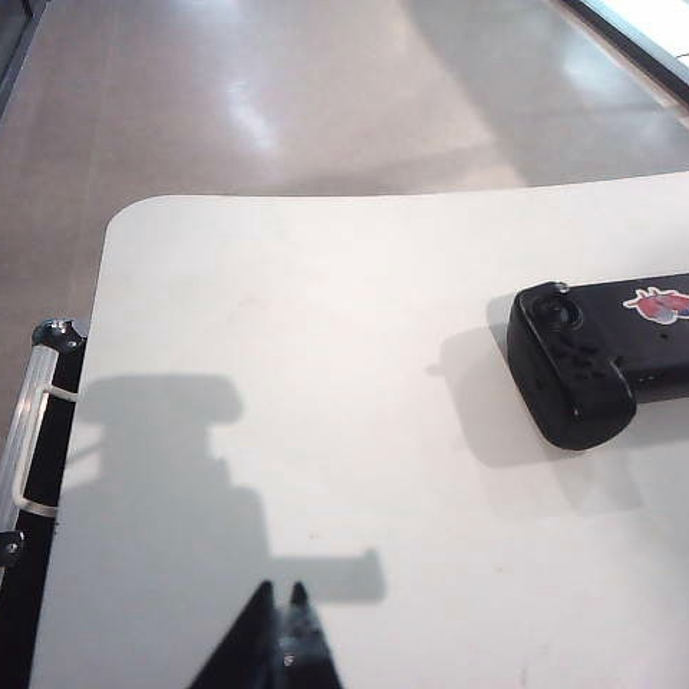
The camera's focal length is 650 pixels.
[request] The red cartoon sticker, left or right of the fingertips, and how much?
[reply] 0.203 m to the right
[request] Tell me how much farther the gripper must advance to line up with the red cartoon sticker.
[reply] 0.308 m
